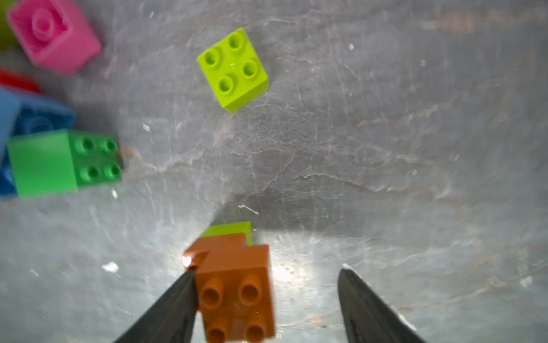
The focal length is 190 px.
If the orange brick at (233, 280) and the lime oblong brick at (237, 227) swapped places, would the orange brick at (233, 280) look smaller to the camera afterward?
yes
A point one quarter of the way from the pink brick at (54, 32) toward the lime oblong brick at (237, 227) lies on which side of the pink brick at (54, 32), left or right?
right
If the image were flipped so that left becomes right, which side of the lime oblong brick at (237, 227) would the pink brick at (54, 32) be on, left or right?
right
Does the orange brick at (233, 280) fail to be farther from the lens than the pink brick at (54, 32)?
yes
